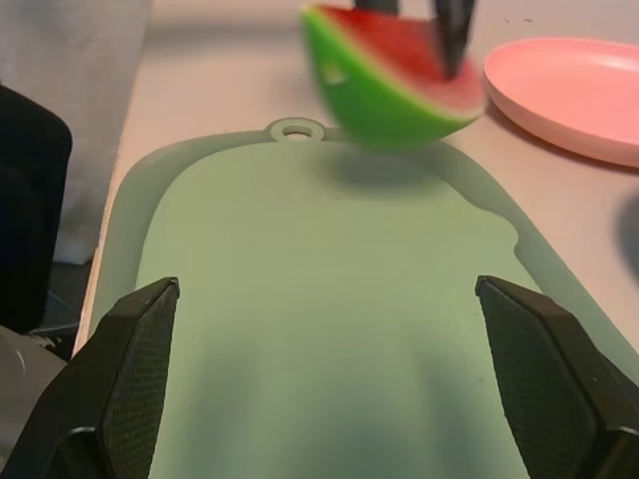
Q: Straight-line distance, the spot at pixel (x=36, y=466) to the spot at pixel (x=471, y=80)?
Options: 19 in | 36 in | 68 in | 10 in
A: 10 in
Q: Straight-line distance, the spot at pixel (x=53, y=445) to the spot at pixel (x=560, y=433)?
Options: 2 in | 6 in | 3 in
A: 3 in
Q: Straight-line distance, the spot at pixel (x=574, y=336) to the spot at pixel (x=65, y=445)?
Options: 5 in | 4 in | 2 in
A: 4 in
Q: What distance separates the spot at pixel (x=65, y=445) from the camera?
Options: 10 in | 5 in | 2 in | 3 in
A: 3 in
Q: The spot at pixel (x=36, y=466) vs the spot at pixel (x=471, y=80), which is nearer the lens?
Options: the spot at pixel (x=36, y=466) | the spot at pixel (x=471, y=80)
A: the spot at pixel (x=36, y=466)
